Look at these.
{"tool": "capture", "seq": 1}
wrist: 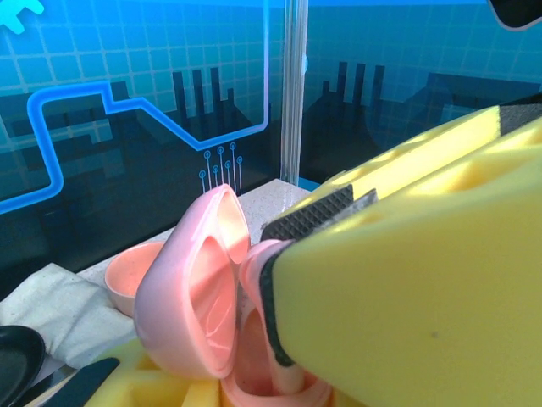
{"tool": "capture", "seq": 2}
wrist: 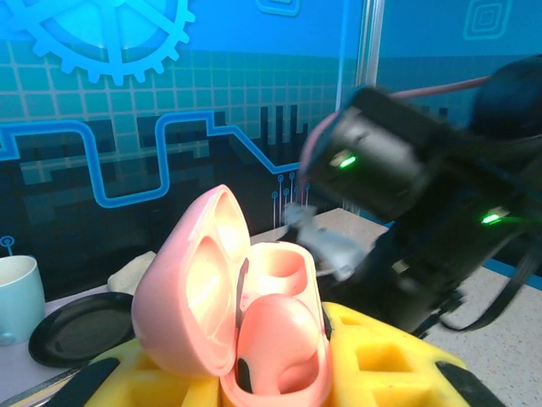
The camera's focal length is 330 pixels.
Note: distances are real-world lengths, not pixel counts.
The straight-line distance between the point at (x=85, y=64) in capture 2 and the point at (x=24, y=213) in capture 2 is 24.3 centimetres.
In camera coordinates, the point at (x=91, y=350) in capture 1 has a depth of 37.5 centimetres.
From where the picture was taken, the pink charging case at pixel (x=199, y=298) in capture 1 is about 5.9 centimetres away.
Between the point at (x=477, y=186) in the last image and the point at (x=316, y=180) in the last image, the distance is 8.6 centimetres.
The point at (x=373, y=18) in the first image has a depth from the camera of 64.6 centimetres.
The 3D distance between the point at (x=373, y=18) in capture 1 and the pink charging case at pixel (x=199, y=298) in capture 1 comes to 73.3 centimetres.
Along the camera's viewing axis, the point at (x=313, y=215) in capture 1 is 6.7 centimetres out.
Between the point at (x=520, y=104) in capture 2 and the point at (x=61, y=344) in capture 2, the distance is 55.6 centimetres.
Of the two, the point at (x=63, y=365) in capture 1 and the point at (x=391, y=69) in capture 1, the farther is the point at (x=391, y=69) in capture 1.
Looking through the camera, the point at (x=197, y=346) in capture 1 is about 4.9 centimetres away.
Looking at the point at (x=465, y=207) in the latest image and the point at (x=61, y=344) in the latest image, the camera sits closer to the point at (x=465, y=207) in the latest image.
